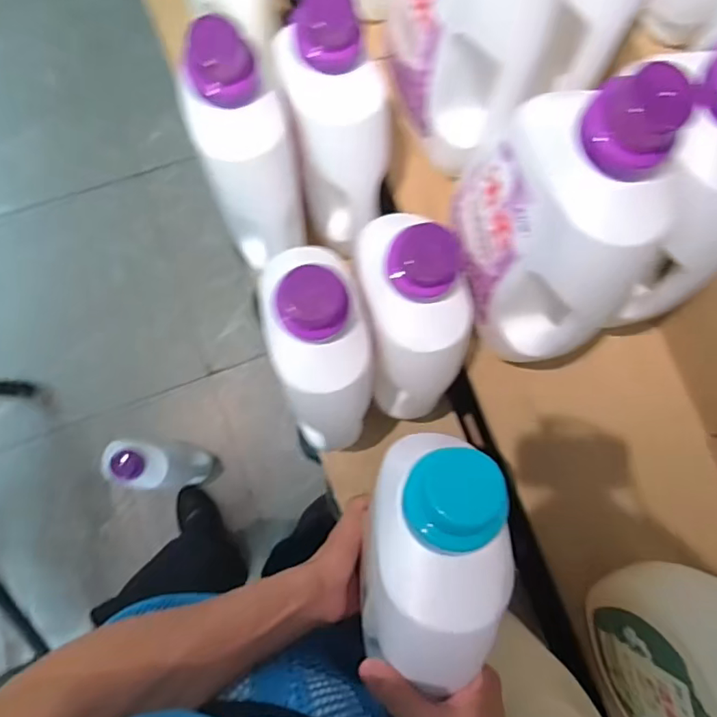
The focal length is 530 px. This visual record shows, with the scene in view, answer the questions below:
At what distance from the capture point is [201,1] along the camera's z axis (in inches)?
22.87

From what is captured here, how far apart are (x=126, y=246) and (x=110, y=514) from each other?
0.718 metres

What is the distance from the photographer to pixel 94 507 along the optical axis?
1.390 metres

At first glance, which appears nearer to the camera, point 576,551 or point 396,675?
point 396,675

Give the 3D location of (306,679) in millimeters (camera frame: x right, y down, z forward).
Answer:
(-43, 264, 440)

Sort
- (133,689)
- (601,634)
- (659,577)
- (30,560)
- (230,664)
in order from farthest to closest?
(30,560) > (601,634) > (659,577) > (230,664) > (133,689)

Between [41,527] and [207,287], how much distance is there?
2.481 feet

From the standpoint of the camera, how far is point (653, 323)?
67.7cm

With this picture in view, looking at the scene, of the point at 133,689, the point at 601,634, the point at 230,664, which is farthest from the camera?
the point at 601,634

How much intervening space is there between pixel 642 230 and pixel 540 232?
75 mm

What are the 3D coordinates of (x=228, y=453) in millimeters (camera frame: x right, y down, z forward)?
(-351, 259, 1449)

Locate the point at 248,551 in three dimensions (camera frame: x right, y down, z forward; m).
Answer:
(-0.282, 0.492, 1.366)

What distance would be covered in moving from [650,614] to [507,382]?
0.274 metres

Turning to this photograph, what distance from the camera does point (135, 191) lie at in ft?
4.821

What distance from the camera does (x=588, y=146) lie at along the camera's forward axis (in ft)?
1.254

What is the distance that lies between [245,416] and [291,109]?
104.2 cm

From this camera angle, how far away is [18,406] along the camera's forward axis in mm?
1377

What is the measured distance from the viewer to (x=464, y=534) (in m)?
0.333

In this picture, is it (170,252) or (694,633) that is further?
(170,252)

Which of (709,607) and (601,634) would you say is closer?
(709,607)

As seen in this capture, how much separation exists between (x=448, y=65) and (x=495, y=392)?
1.178 feet

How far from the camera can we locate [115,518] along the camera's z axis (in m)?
1.379

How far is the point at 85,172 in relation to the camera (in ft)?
4.779
